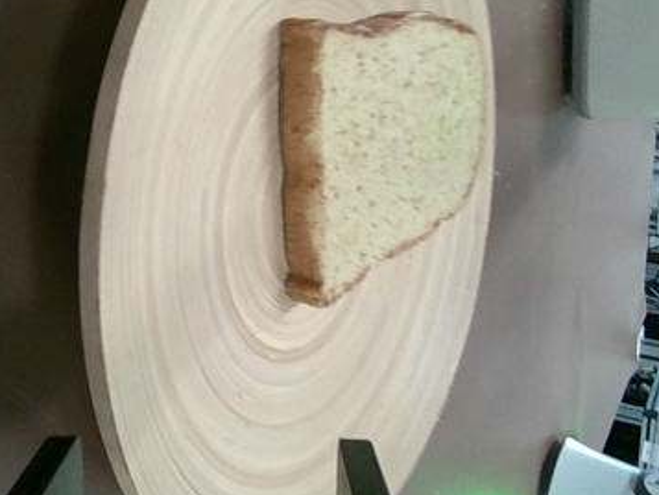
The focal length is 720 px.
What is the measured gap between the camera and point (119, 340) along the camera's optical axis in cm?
19.4

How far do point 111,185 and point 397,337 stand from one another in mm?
232

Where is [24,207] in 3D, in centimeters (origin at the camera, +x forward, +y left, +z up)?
(20.2, 9.0, 1.2)

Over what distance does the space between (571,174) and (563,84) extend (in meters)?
0.11

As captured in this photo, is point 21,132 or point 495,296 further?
point 495,296

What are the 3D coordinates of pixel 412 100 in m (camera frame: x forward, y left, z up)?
(0.328, -0.037, 0.067)

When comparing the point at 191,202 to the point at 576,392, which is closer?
the point at 191,202

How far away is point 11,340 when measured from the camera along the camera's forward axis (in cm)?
20.4

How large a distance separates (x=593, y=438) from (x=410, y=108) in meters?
1.00

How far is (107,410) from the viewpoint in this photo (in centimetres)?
18.9

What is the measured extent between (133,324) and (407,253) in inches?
8.03

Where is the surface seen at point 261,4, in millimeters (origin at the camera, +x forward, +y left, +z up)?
(253, 25, 87)

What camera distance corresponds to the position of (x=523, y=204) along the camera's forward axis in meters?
0.66

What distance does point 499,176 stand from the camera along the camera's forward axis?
588 mm

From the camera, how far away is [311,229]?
292mm

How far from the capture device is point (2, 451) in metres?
0.21

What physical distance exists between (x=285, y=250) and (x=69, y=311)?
103 mm

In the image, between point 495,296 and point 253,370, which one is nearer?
point 253,370

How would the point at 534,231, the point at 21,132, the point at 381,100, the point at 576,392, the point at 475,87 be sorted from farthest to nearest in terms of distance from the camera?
1. the point at 576,392
2. the point at 534,231
3. the point at 475,87
4. the point at 381,100
5. the point at 21,132

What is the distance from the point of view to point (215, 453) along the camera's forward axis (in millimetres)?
262

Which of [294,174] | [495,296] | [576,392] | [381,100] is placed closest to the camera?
[294,174]

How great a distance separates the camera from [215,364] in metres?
0.26

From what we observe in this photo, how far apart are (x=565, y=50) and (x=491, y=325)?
0.30m
